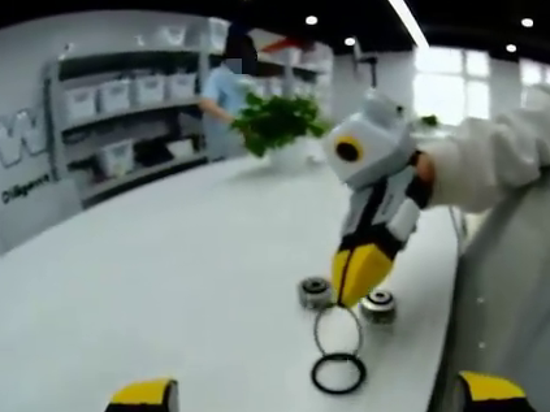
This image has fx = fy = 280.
<question>What's farther from the viewpoint: the green plant at (278, 122) or the surface at (431, 247)? Format: JSON</question>
<answer>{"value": "green plant at (278, 122)"}</answer>
<question>Is the surface at (389, 306) set back farther from the camera than the surface at (490, 89)? Format: JSON</question>
<answer>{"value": false}</answer>
<question>The surface at (167, 311) or the surface at (419, 345), which one's closer? Format: JSON</question>
<answer>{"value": "surface at (419, 345)"}</answer>
<question>Q: distance between the green plant at (278, 122) and the surface at (163, 224)? Use cm. Format: JSON</question>
<answer>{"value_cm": 51.7}</answer>
<question>Which lies at the greater depth: the surface at (163, 224) or the surface at (116, 76)? Format: JSON</question>
<answer>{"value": "surface at (116, 76)"}</answer>
